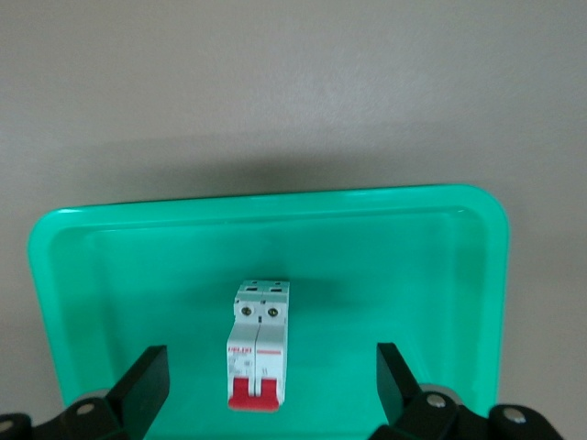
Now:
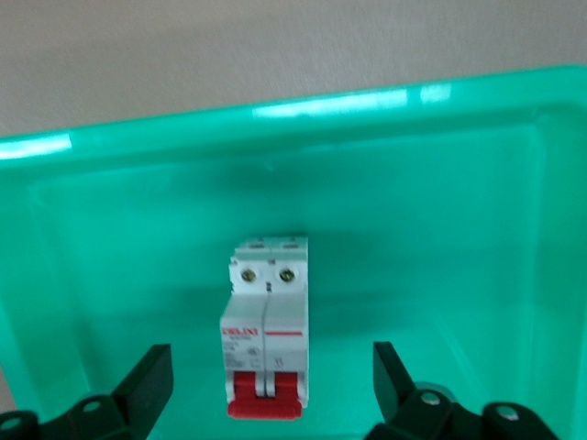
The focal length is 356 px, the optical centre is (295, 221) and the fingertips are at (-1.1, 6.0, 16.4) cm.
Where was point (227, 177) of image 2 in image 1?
[234, 238]
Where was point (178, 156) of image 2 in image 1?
[198, 222]
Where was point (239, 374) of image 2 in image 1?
[237, 379]
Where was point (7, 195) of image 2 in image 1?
[71, 242]
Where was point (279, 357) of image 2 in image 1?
[265, 368]
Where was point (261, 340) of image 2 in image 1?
[254, 356]
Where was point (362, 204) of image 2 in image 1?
[329, 261]
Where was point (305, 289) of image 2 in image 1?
[285, 321]
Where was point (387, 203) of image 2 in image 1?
[347, 260]
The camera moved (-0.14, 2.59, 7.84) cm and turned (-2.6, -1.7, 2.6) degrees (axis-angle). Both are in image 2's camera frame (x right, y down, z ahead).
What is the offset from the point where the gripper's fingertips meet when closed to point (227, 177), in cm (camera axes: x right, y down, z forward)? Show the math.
Match in image 1: (234, 238)
Lens distortion: small
With the camera's turn undone = (234, 238) rotated by (2.6, 1.7, -2.6) degrees = (245, 224)
Shift in y = 224 - 177 = 47 px
Pixels from centre = 224 - 221 = 3 px
Depth = (focal length · move down - pixels from centre · move ahead) / shift = (356 · 2.59 - 3 · 7.84) / 47 = (922.04 - 23.52) / 47 = 898.52 / 47 = 19.1 cm
Right of the camera = (x - centre x) · depth / focal length = (227 - 295) · 19.1 / 356 = -3.6 cm
Down from the camera = (y - centre y) · depth / focal length = (177 - 221) · 19.1 / 356 = -2.4 cm
From the fingertips = (right, down, depth) - fingertips = (-3.6, -2.4, 19.1) - (-1.1, 6.0, 16.4) = (-2.5, -8.4, 2.7) cm
Between the fingers? no
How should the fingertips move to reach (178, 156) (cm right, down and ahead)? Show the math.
Match in image 1: (198, 222)
Lens distortion: small
With the camera's turn undone = (198, 222) rotated by (2.6, 1.7, -2.6) degrees = (209, 210)
Shift in y = 210 - 156 = 54 px
Pixels from centre = 210 - 221 = -11 px
Depth = (focal length · move down - pixels from centre · move ahead) / shift = (356 · 2.59 - (-11) · 7.84) / 54 = (922.04 - (-86.24)) / 54 = 1008.28 / 54 = 18.7 cm
Right of the camera = (x - centre x) · depth / focal length = (178 - 295) · 18.7 / 356 = -6.1 cm
Down from the camera = (y - centre y) · depth / focal length = (156 - 221) · 18.7 / 356 = -3.4 cm
From the fingertips = (right, down, depth) - fingertips = (-6.1, -3.4, 18.7) - (-1.1, 6.0, 16.4) = (-5.0, -9.4, 2.3) cm
Between the fingers? no
